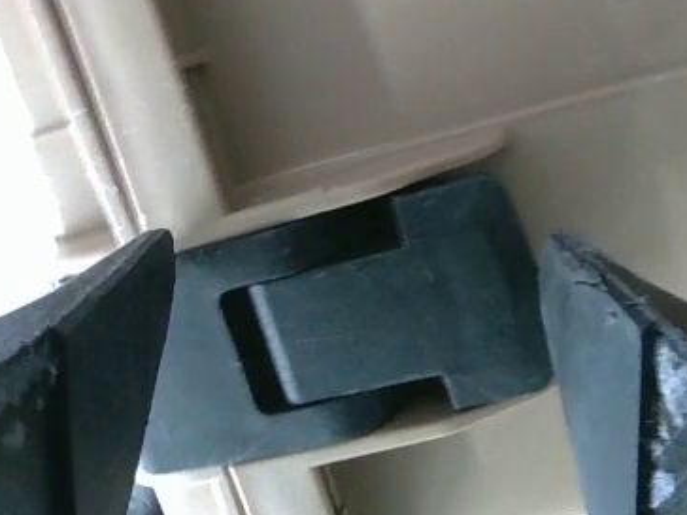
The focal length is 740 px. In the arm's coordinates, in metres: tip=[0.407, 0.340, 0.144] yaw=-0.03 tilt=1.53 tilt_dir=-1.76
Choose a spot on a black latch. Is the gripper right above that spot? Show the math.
Black latch: pixel (367, 319)
Spot straight below the gripper: (412, 236)
Gap right in the image ≈ 0.016 m, after correcting for the viewing angle (in raw pixels, the point is left of the landing spot)
Gap up in the image ≈ 0.006 m, after correcting for the viewing angle (in raw pixels, the point is below the landing spot)
Image right, in the arm's axes = (cos(yaw), sin(yaw)) = (cos(-0.03), sin(-0.03)) = (1.000, -0.030)
Image up, in the arm's axes = (-sin(yaw), cos(yaw)) = (0.030, 1.000)
Move = gap right × image right + gap up × image up = 0.016 × (1.000, -0.030) + 0.006 × (0.030, 1.000) = (0.016, 0.006) m
Target = tip + move = (0.407, 0.340) + (0.016, 0.006) = (0.423, 0.346) m
Distance to move = √(0.016² + 0.006²) = 0.017 m
Lined up (within 0.02 m)? 0.017 < 0.02, so yes
